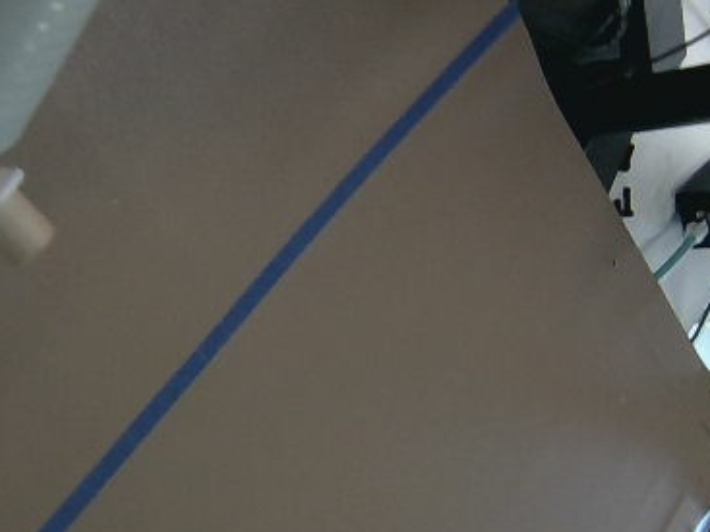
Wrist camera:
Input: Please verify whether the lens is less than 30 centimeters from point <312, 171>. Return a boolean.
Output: false
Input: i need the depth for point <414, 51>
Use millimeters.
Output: 487
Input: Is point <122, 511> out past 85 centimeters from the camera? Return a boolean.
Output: false
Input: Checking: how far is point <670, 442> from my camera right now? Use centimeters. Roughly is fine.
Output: 64
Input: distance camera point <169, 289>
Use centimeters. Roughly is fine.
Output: 40
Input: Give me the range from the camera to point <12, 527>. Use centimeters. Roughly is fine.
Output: 36
